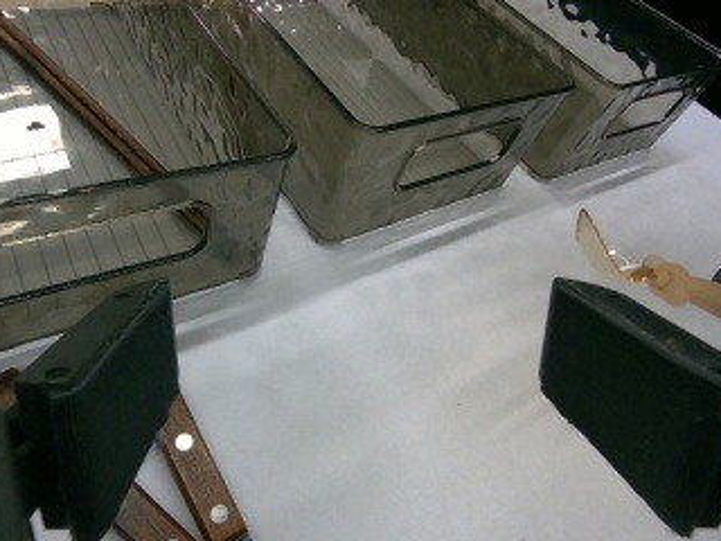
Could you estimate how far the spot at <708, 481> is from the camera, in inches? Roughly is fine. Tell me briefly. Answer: The depth of the spot at <708, 481> is 3 inches.
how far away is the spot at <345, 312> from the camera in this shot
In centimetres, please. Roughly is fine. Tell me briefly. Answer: Seen from the camera, the spot at <345, 312> lies at a depth of 24 centimetres.
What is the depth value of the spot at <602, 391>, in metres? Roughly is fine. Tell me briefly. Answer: In this image, the depth of the spot at <602, 391> is roughly 0.08 metres.
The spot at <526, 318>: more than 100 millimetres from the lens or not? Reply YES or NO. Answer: YES.
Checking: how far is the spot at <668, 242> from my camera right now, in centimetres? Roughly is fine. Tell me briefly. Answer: From the lens, the spot at <668, 242> is about 35 centimetres away.
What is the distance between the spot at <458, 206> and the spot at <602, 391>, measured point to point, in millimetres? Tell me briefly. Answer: The estimated distance from the spot at <602, 391> to the spot at <458, 206> is 233 millimetres.
